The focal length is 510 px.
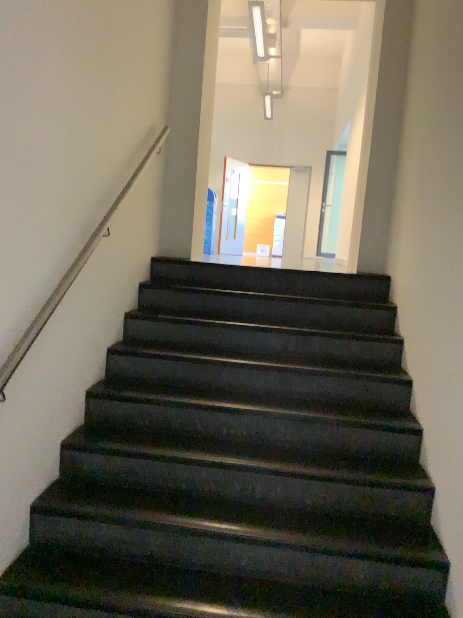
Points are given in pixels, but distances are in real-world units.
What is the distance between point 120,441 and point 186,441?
309mm

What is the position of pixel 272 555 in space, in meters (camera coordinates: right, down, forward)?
(0.16, 0.99, 2.00)

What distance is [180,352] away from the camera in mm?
2963

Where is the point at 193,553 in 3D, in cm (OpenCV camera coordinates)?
(-15, 99, 204)

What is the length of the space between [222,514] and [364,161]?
2.77 meters

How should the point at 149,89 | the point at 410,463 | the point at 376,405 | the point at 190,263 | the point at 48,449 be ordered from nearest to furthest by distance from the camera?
the point at 48,449 < the point at 410,463 < the point at 376,405 < the point at 149,89 < the point at 190,263

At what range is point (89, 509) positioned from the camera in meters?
2.12

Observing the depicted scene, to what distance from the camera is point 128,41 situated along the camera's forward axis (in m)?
2.73

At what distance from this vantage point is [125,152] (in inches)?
113

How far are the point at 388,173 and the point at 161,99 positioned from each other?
169 cm

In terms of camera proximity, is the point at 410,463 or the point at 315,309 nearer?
the point at 410,463

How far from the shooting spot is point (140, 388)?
8.96 ft

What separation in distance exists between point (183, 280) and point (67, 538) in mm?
1863

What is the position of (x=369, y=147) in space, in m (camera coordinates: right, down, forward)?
(1.02, -1.14, 3.78)

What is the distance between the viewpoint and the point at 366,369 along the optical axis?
2.87 metres

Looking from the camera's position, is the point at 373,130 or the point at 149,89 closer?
the point at 149,89

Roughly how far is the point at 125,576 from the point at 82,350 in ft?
3.36

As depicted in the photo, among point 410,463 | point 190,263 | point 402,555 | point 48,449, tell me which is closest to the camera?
point 402,555

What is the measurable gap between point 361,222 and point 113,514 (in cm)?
277

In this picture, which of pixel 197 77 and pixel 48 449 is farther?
pixel 197 77

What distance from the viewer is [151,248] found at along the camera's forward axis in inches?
143

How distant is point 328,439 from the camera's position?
247cm

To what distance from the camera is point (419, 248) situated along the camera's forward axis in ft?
8.95
